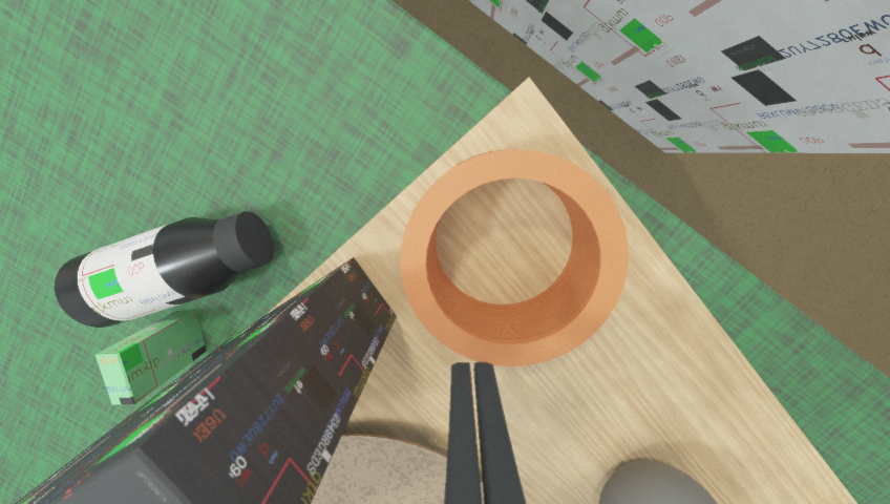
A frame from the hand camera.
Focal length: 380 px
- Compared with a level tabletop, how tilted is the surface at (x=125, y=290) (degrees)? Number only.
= 9
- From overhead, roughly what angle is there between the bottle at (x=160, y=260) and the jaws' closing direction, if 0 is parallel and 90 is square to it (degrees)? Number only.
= 18
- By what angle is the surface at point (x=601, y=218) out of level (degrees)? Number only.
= 0
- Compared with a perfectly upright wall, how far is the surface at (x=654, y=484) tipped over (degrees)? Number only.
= 2
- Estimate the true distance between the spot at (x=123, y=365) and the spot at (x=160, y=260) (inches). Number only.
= 2.2
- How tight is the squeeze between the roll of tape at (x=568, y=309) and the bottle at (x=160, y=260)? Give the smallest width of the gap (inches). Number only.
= 3.1
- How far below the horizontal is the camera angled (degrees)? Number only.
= 75
